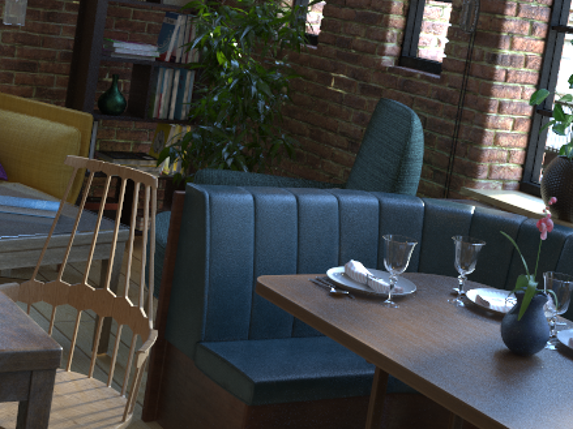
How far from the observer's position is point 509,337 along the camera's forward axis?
2.99 meters

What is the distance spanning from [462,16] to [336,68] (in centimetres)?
94

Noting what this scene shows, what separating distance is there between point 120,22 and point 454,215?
2707 millimetres

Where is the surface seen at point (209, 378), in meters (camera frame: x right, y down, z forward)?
(-0.24, 0.51, 3.64)

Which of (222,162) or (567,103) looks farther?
(222,162)

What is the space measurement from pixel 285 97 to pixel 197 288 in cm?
181

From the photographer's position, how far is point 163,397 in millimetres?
3892

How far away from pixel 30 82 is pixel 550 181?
2938mm

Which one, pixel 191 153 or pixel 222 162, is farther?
pixel 191 153

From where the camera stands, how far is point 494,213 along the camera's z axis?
4.09m

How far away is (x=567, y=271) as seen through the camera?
3.88 metres

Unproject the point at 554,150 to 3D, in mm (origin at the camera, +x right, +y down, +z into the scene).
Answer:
(1070, -257, 4600)

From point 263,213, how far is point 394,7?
1.65 metres

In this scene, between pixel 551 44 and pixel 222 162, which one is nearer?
pixel 551 44

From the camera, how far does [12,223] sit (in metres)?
4.18

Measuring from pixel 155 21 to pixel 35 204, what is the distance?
81.1 inches

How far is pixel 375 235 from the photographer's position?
13.2 ft

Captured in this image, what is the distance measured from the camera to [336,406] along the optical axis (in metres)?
3.62

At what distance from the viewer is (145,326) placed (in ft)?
9.37

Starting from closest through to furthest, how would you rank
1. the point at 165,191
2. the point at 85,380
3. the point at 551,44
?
1. the point at 85,380
2. the point at 551,44
3. the point at 165,191

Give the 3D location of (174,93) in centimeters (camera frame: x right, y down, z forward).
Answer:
(-59, -64, 603)

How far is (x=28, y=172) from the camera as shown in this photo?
5.39 m

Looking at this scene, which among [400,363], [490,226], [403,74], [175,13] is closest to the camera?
[400,363]
